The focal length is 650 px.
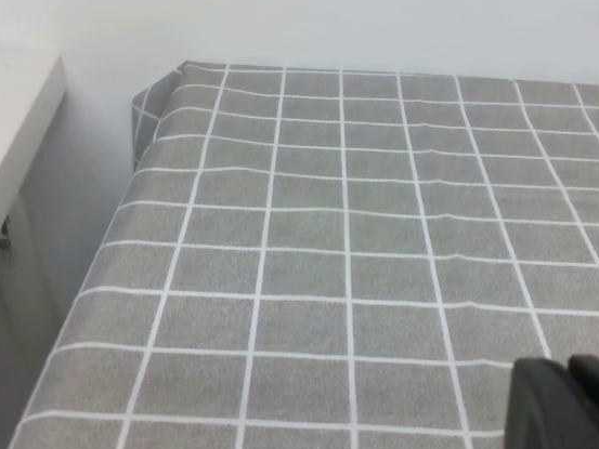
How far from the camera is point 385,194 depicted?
42.1 centimetres

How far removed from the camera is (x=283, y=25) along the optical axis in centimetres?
53.1

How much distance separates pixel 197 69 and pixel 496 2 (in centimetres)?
24.5

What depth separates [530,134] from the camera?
493mm

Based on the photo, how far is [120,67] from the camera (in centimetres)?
54.8

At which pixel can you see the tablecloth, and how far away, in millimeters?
[341,241], 378 millimeters

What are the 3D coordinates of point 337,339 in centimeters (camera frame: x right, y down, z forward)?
(1.9, 5.6, 31.8)

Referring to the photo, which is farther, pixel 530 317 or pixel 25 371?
pixel 25 371

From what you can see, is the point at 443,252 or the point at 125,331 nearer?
the point at 125,331

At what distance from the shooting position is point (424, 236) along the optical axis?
1.272 ft

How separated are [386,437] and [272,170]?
0.210 meters

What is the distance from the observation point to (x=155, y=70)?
0.550 metres

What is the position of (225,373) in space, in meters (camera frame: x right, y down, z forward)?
(-0.034, 0.068, 0.297)

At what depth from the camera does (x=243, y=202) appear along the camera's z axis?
40.3cm

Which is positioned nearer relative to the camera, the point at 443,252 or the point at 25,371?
the point at 443,252

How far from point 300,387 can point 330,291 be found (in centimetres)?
6.6

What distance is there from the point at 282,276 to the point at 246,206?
67 mm

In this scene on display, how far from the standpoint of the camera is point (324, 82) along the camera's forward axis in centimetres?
54.4
